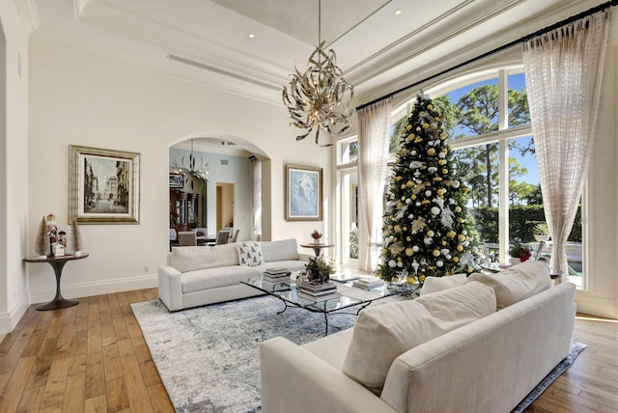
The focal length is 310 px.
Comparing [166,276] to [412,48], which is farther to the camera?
[412,48]

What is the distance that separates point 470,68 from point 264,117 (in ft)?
13.2

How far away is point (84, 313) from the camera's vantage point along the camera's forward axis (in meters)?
3.95

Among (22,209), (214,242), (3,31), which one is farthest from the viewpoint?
(214,242)

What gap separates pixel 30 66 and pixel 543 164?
7.20 meters

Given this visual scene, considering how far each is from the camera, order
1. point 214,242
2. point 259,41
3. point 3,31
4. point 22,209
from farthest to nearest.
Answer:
point 214,242 > point 259,41 > point 22,209 > point 3,31

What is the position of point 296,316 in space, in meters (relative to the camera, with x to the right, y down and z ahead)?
(-0.15, 1.34, 3.77)

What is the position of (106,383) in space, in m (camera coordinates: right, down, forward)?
(-1.53, 1.34, 2.33)

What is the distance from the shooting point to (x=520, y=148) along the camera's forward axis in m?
4.45

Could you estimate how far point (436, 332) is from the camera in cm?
142

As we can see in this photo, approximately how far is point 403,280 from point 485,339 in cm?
356

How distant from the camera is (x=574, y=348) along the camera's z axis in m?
2.81

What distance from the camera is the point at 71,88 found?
4.70 meters

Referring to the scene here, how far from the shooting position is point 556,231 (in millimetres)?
3809

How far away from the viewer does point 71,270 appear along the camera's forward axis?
183 inches

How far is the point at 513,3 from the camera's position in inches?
151

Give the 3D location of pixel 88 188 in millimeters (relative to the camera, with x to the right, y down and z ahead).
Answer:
(-3453, -280, 4809)

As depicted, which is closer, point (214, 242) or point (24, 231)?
point (24, 231)

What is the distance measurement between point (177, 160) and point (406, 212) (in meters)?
7.54

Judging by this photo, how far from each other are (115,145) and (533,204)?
6.44m

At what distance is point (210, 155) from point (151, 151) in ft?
15.4

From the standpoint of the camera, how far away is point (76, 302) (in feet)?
14.2

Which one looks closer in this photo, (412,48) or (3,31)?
(3,31)
